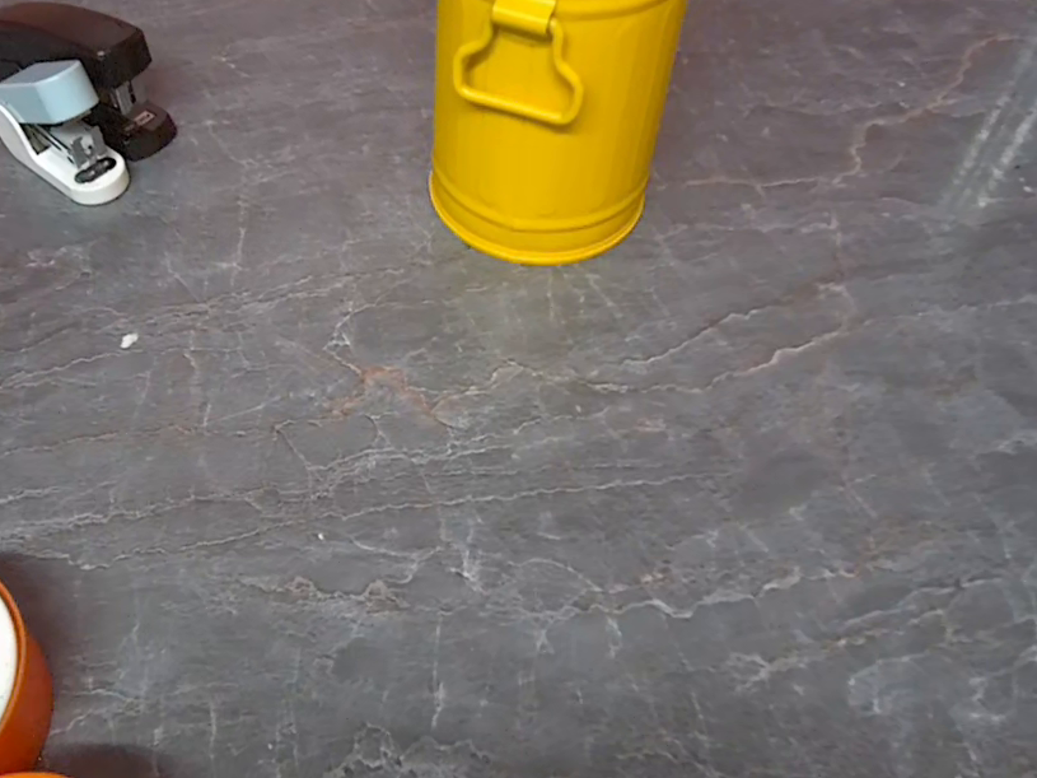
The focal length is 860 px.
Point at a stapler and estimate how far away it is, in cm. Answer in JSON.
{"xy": [64, 59], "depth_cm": 36.4}
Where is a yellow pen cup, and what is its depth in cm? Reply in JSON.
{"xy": [556, 37], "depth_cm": 27.0}
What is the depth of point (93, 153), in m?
0.368
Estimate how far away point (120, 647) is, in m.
0.253
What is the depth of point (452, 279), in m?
0.342
